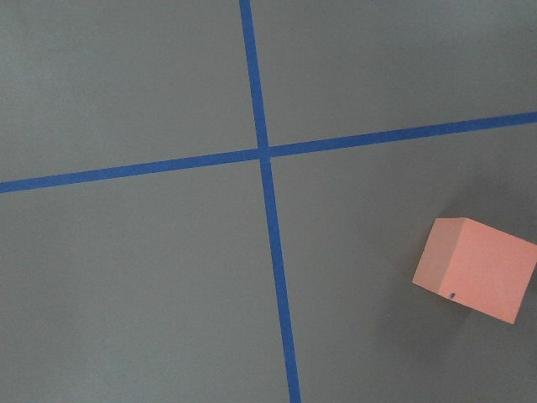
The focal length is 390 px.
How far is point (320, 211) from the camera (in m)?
0.36
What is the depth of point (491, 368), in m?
0.35
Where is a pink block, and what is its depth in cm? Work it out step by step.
Pixel: (474, 264)
Endpoints: (462, 303), (491, 227)
Size in the image = √((491 − 462)² + (303 − 227)²) = 81 px
True size ≈ 6.1 cm
Distance from the camera = focal length × true size / size in the image = 390 × 6.1 / 81 = 29.4 cm
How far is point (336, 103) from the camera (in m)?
0.36
